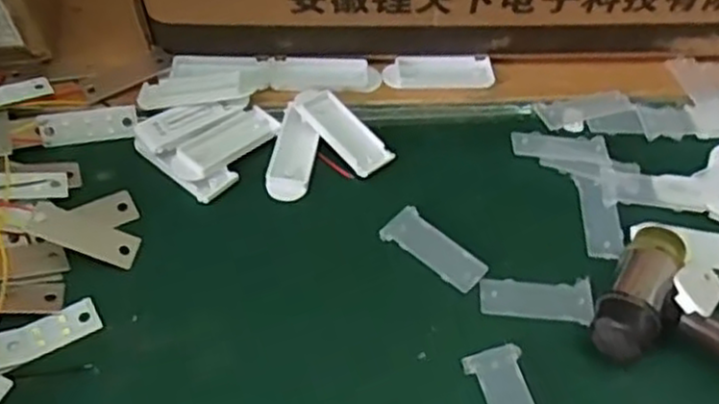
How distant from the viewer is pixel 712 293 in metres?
0.30

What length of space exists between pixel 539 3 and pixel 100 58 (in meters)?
0.23

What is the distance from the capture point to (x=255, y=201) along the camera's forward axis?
341 millimetres

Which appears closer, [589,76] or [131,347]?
[131,347]

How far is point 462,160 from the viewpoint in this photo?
359 mm

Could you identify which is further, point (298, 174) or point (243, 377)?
point (298, 174)

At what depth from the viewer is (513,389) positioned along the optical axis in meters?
0.28

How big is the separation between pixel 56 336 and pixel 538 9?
0.27 m

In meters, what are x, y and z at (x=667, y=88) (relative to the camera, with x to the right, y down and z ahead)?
(0.164, -0.060, 0.393)

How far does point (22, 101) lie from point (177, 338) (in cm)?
15.4

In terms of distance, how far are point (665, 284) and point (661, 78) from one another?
14.9 cm

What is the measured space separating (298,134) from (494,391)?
154 mm

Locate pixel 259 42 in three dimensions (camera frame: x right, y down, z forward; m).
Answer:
(-0.052, -0.083, 0.382)

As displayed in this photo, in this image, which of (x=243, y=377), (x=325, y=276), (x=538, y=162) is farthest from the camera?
(x=538, y=162)

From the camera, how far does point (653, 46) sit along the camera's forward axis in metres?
0.40

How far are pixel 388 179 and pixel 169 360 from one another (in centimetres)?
13.0

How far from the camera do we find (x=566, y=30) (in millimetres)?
386

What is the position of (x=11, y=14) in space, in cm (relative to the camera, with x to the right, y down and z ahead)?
(-16.8, -9.0, 35.4)

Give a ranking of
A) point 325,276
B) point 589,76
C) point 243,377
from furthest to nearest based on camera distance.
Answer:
point 589,76 → point 325,276 → point 243,377

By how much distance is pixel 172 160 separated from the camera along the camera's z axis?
1.126 ft

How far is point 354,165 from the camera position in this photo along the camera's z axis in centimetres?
35.2

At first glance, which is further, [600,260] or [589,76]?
[589,76]

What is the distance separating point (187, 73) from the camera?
37.7 cm
